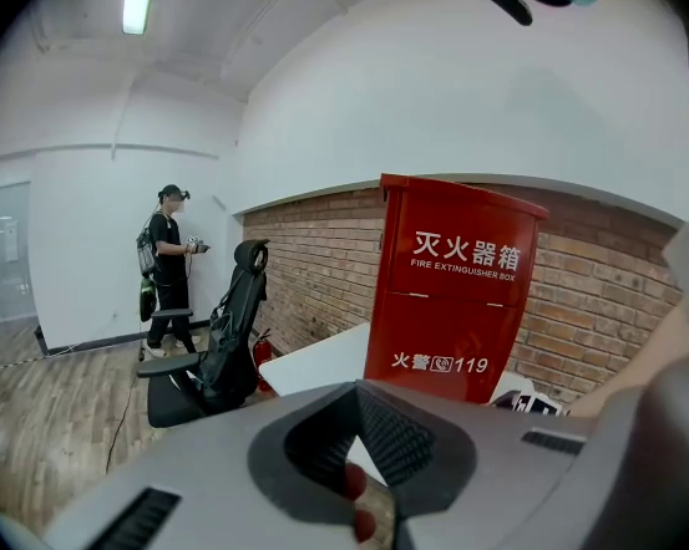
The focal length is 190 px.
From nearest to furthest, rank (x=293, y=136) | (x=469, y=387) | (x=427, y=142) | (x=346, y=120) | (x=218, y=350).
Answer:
(x=469, y=387), (x=427, y=142), (x=218, y=350), (x=346, y=120), (x=293, y=136)

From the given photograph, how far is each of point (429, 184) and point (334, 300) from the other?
0.928 m

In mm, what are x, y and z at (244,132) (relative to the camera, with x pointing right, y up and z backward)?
(-1223, 1759, -1871)

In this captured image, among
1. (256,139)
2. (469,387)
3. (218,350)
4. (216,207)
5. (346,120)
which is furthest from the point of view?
(216,207)

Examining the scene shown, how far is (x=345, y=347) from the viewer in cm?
69.9

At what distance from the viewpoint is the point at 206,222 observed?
1969mm

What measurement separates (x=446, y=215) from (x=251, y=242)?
0.872 metres

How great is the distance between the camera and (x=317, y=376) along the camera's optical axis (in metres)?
0.523

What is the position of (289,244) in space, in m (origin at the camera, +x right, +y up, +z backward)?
(-0.435, 0.245, -1.465)

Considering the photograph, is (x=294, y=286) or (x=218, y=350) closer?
(x=218, y=350)

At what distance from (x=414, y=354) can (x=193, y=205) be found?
102.68 inches

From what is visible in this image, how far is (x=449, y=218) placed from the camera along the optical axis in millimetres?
313

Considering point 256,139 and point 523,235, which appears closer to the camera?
point 523,235

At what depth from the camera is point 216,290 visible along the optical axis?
2162mm

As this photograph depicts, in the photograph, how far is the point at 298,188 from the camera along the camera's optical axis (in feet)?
3.716

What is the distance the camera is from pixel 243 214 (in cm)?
215.2

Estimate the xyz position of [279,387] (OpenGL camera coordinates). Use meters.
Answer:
(-0.183, -0.311, -0.458)

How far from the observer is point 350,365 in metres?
0.590

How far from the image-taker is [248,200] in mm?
1708

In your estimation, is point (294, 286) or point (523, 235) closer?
point (523, 235)

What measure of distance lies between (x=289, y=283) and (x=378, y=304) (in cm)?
124.0

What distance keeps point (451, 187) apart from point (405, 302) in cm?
23.5

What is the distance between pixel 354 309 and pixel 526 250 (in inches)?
33.72
